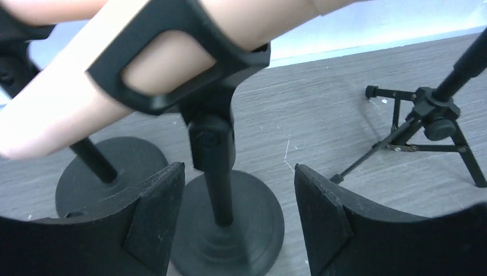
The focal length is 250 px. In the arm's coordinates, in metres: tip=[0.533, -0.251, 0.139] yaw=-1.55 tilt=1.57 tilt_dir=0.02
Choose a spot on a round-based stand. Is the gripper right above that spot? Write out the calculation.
Round-based stand: at (221, 190)
Spot straight below the gripper: (239, 226)
Error right in the picture ≈ -0.012 m
Error up in the picture ≈ -0.004 m
Picture right, in the arm's axes = (cos(yaw), sin(yaw)) = (cos(-1.55), sin(-1.55)) = (0.021, -1.000)
Picture up, in the arm's axes = (-sin(yaw), cos(yaw)) = (1.000, 0.021)
Move = error right × picture right + error up × picture up = -0.012 × (0.021, -1.000) + (-0.004) × (1.000, 0.021) = (-0.004, 0.012) m
New position = tip + move = (0.533, -0.251) + (-0.004, 0.012) = (0.529, -0.239) m
Distance to move = √((-0.004)² + 0.012²) = 0.013 m
Lined up (within 0.02 m)? 0.013 < 0.02, so yes
